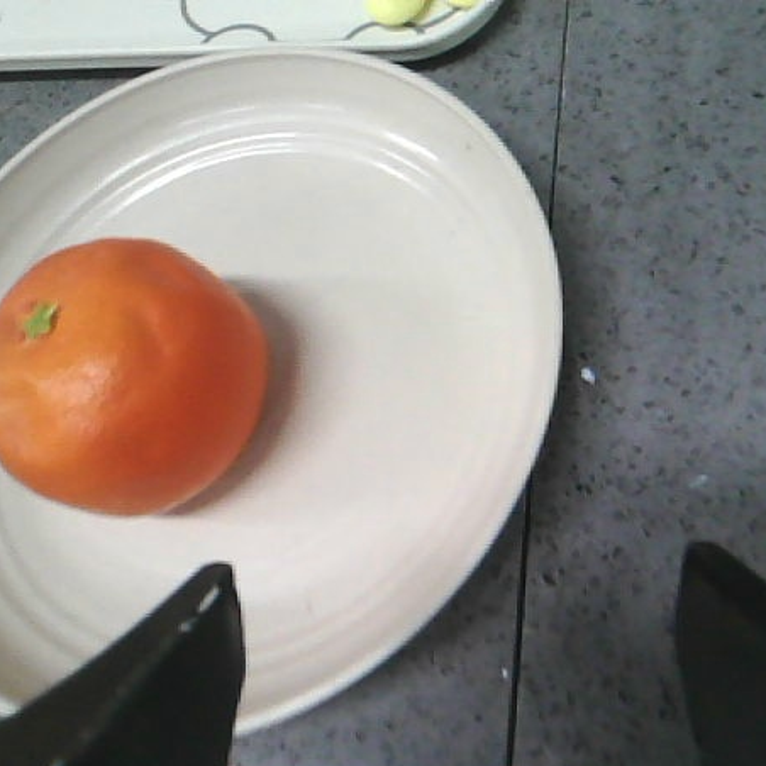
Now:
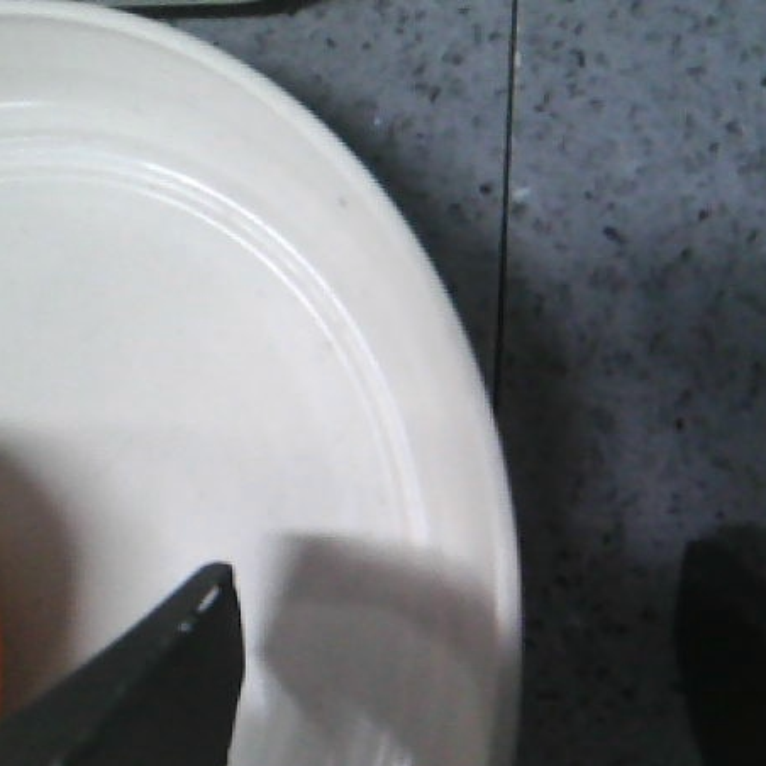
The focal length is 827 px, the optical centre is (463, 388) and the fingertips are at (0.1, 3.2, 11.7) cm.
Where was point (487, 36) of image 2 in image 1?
[546, 81]
